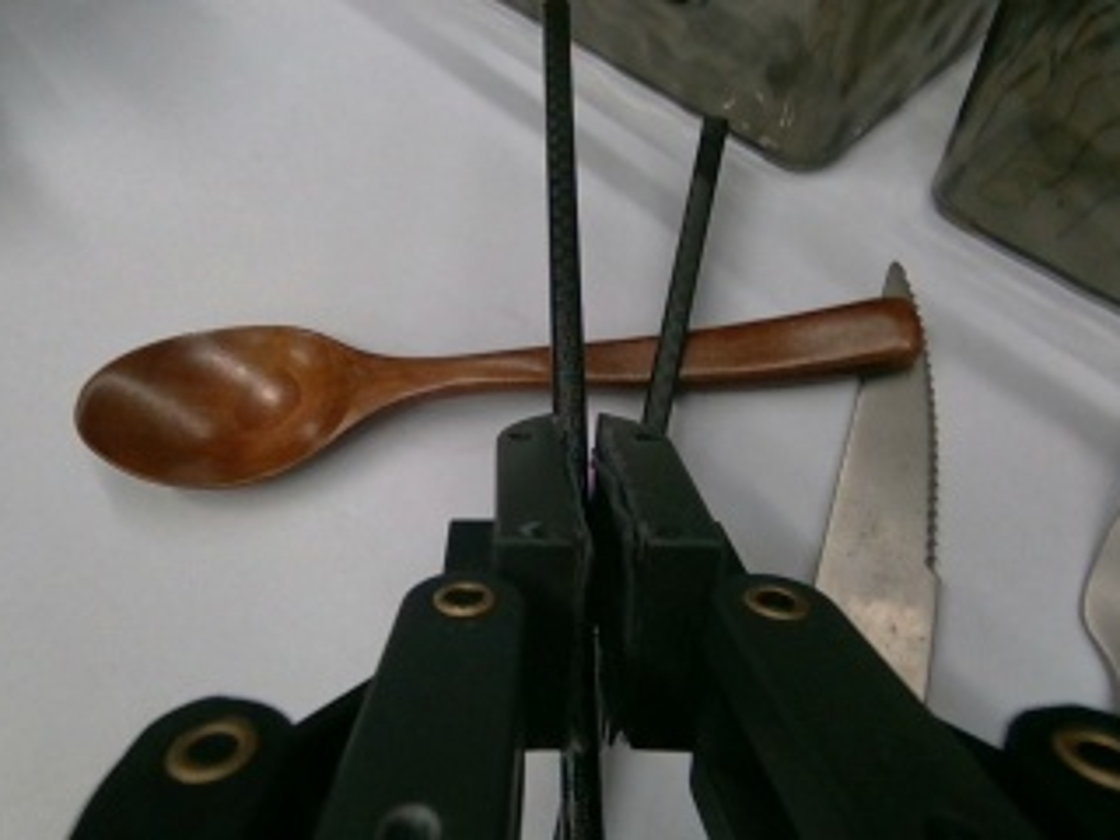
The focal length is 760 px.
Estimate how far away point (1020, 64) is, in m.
0.134
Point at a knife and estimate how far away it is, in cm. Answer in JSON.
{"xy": [880, 579], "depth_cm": 13.7}
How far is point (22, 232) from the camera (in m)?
0.237
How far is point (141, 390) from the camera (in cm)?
17.3
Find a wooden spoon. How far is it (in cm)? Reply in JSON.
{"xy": [215, 407], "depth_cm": 17.2}
